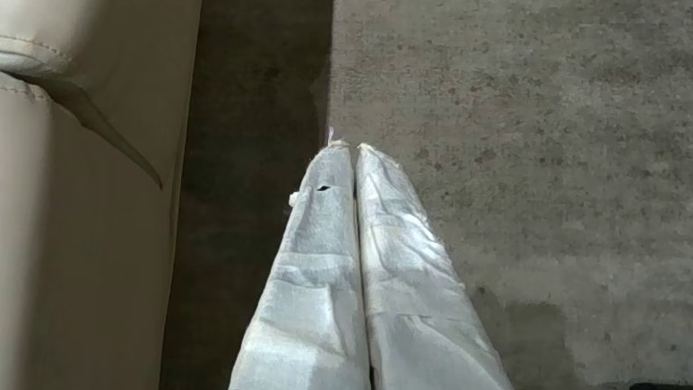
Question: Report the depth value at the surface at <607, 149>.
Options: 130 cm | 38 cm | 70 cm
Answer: 70 cm

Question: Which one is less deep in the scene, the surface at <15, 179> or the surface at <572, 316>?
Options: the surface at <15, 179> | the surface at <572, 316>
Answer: the surface at <15, 179>

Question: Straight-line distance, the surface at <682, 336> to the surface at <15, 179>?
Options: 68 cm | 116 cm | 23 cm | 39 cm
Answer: 68 cm

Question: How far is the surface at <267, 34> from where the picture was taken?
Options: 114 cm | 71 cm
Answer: 71 cm

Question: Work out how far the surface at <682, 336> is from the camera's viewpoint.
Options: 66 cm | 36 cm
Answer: 66 cm

